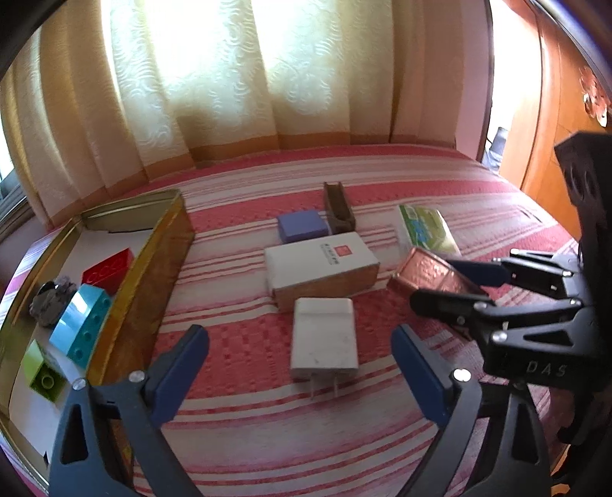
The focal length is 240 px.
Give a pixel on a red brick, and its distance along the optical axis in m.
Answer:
(108, 270), 0.162 m

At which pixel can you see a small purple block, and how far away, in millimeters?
[302, 226], 206 millimeters

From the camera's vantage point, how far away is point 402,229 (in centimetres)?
19.8

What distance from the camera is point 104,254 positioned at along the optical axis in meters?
0.21

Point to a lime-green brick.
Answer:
(44, 375)

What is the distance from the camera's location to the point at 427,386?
6.9cm

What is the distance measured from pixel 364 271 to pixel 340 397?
0.09 m

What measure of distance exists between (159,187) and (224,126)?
15.7 cm

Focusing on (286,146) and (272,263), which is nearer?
(272,263)

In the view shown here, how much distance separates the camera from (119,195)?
1.121 ft

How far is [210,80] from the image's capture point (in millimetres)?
280

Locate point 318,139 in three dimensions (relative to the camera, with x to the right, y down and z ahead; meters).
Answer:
(0.038, -0.243, 0.418)

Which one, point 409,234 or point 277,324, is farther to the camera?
point 409,234

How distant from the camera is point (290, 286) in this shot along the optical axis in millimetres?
151

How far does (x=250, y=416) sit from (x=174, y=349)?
0.211 feet

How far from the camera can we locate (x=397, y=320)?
6.06 inches

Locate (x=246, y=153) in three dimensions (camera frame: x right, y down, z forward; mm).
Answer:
(-97, -202, 395)

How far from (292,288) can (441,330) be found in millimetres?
115

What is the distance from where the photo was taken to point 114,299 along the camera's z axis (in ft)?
0.35

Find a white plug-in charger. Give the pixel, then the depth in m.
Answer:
(324,340), 0.126 m

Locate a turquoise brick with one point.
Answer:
(82, 325)

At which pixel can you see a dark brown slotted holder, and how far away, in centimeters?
(337,208), 23.5 centimeters

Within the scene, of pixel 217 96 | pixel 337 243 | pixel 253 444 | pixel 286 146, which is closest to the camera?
pixel 253 444
